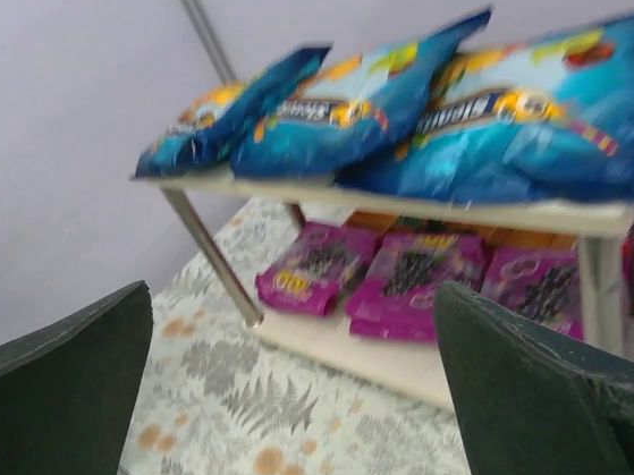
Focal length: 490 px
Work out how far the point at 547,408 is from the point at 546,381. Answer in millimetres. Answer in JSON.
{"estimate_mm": 5}
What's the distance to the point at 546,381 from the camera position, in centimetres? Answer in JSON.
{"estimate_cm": 8.4}
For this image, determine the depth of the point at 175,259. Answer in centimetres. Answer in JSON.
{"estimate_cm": 107.9}
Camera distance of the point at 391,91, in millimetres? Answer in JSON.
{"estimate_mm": 371}
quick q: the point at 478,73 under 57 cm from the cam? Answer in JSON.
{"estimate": true}
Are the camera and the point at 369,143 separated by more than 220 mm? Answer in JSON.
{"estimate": true}
